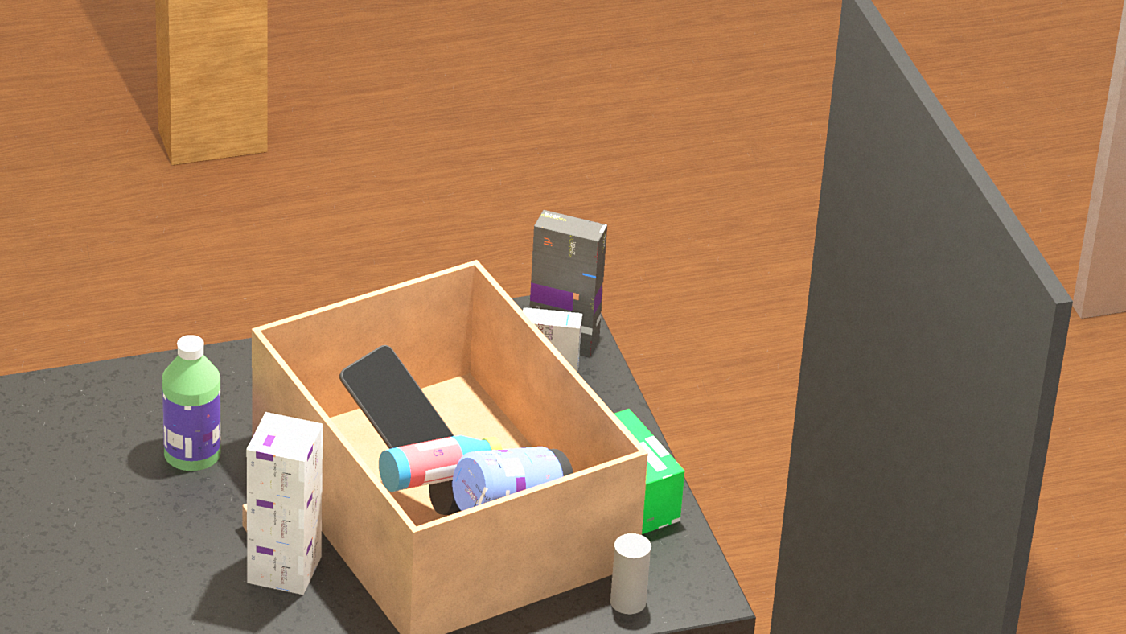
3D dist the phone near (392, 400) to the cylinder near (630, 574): 0.3 m.
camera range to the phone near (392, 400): 4.2 m.
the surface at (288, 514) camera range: 4.1 m.
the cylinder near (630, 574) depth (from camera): 4.1 m.
